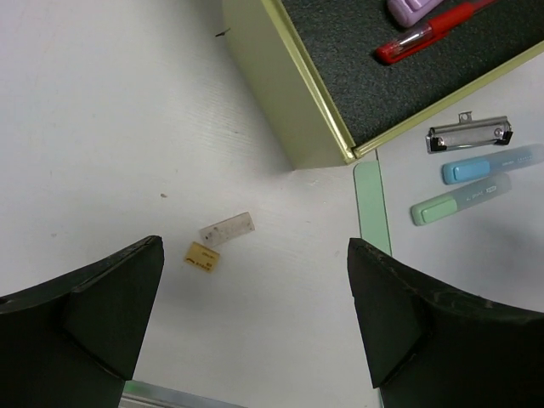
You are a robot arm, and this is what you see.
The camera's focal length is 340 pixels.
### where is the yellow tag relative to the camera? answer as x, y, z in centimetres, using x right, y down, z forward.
[-6.8, 5.3, 35.2]

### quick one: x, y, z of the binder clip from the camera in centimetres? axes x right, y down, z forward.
[22.7, -8.2, 37.1]

